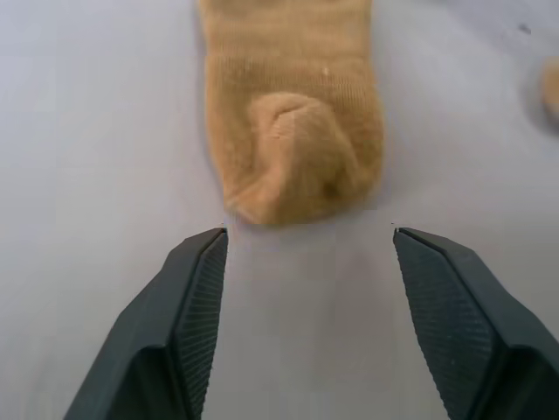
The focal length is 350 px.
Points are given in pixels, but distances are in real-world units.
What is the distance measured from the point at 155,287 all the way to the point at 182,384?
19 mm

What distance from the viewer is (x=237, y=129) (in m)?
0.130

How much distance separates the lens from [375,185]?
129 millimetres

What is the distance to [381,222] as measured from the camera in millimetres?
121

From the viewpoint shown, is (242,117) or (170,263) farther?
(242,117)

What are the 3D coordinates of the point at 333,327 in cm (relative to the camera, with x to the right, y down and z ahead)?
(1.5, 3.4, 9.9)

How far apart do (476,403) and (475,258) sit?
0.094ft

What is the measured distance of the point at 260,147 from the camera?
4.83 inches

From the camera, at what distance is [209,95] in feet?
0.461

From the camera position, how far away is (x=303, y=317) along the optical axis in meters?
0.101

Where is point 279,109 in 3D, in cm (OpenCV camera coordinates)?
(0.0, -3.9, 13.2)

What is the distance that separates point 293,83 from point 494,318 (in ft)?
0.364

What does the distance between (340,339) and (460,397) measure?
0.035 m

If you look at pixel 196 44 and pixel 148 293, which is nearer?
pixel 148 293

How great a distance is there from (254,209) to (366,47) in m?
0.103

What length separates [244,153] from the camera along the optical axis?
0.125 m

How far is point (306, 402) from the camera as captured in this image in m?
0.085

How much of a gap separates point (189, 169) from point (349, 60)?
3.34 inches

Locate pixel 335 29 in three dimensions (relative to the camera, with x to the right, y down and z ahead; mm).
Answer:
(27, -88, 166)

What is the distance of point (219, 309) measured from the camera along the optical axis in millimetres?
92

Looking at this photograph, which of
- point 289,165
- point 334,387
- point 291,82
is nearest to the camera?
point 334,387

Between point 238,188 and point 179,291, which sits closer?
point 179,291

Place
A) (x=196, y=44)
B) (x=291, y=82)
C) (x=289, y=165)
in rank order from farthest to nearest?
1. (x=196, y=44)
2. (x=291, y=82)
3. (x=289, y=165)
